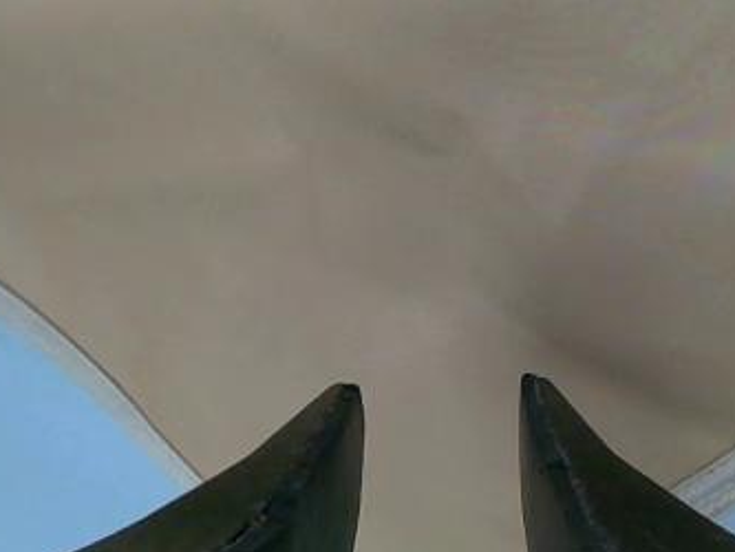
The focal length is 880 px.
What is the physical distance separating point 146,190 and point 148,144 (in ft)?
0.038

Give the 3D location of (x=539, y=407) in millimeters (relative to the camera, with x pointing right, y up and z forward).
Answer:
(25, -19, 124)

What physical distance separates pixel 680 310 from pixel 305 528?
9.4cm

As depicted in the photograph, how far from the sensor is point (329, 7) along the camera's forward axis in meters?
0.169

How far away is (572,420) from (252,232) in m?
0.102

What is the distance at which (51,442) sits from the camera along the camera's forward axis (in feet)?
0.868

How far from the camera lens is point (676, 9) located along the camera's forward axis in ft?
0.459

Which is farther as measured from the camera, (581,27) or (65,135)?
(65,135)

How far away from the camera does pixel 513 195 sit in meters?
0.167

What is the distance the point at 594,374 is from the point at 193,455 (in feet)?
0.379

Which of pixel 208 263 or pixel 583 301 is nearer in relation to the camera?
pixel 583 301

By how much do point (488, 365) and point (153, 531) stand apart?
10.8 cm

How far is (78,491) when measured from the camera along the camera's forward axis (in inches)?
10.57

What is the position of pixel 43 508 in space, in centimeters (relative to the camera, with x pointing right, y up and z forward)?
(-9.9, -7.2, 28.0)

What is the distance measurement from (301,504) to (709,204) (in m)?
0.095

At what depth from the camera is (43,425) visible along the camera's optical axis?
263mm

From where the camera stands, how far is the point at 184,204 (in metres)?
0.204

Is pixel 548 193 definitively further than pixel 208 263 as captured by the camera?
No

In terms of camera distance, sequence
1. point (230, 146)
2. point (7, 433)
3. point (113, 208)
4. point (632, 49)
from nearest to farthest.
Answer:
point (632, 49), point (230, 146), point (113, 208), point (7, 433)

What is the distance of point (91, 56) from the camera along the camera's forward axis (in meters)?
0.199

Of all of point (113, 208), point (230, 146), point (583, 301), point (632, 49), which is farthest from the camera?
point (113, 208)

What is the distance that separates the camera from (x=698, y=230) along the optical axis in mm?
153

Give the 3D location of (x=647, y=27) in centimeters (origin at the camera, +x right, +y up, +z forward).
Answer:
(4.7, 4.2, 14.3)
